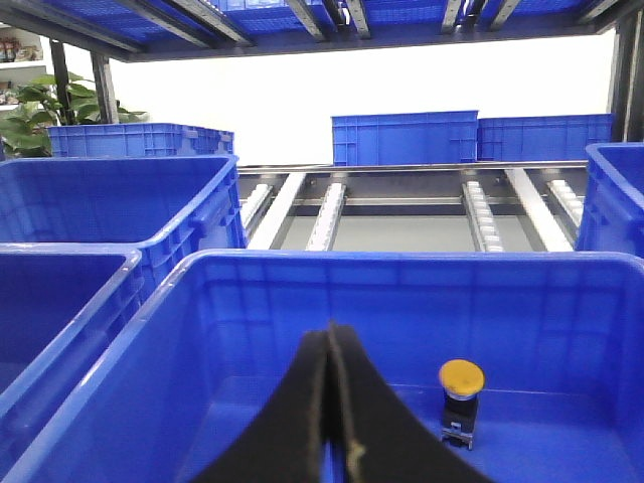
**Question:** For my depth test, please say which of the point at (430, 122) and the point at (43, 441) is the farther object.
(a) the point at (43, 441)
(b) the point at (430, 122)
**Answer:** b

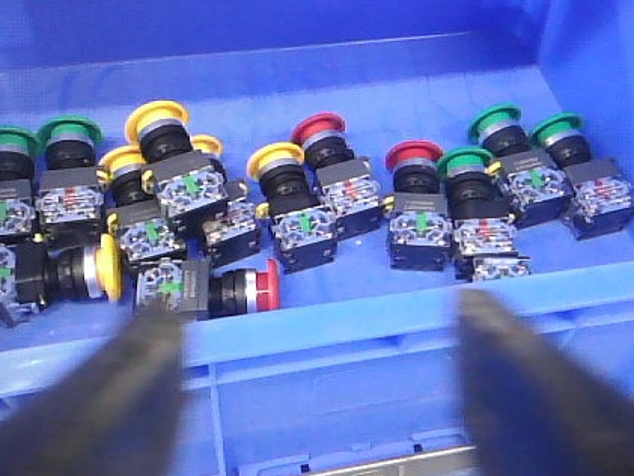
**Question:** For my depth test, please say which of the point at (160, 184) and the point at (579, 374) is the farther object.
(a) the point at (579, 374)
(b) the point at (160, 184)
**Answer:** b

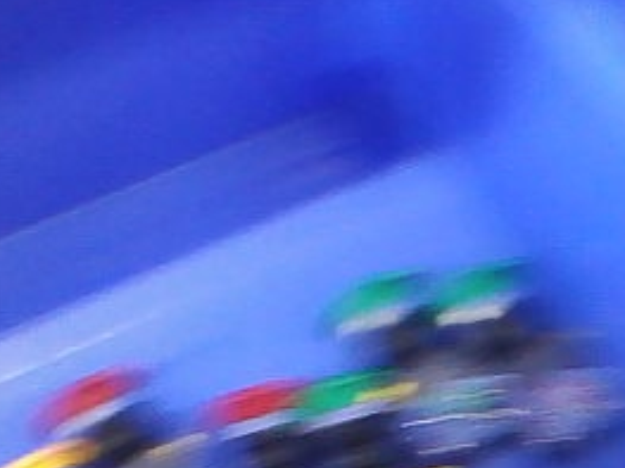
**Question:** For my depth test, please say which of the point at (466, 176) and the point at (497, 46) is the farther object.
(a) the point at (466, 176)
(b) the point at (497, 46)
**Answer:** a

